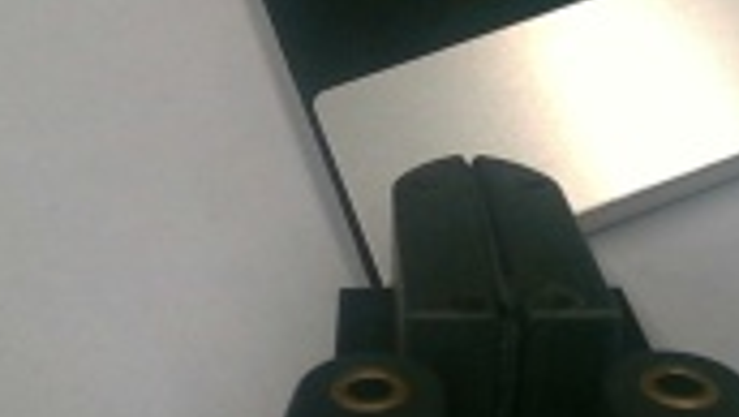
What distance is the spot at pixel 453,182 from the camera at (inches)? I'd estimate 3.7 inches.
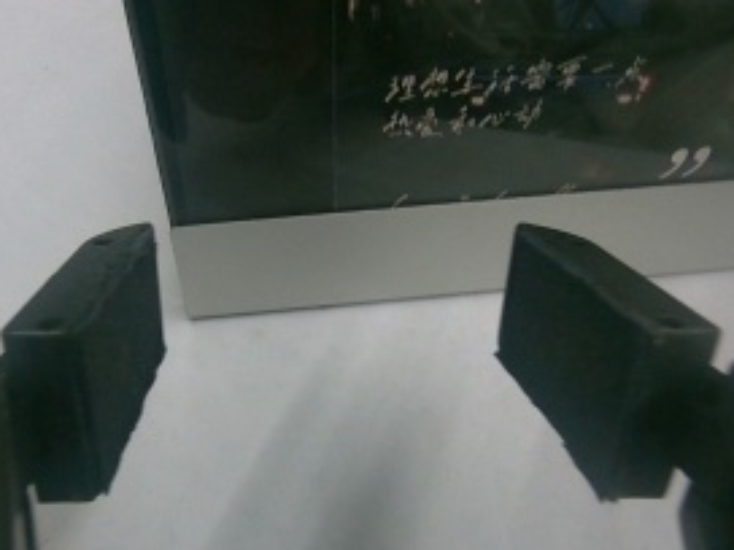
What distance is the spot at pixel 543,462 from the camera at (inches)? I'd estimate 5.4 inches.
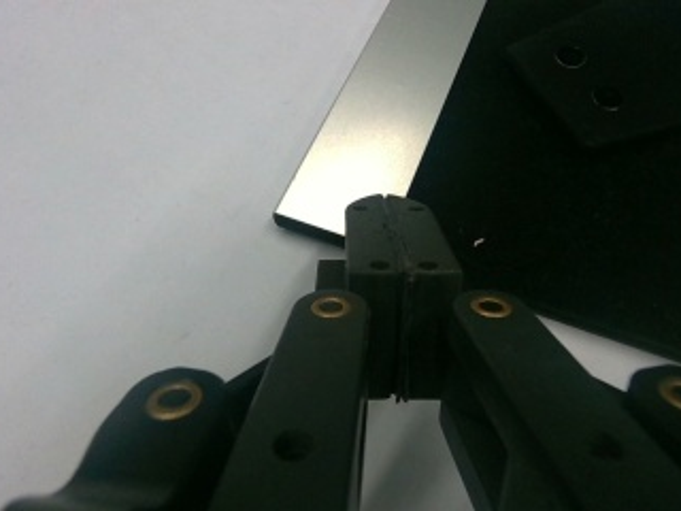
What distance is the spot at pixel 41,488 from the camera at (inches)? I'd estimate 3.7 inches.
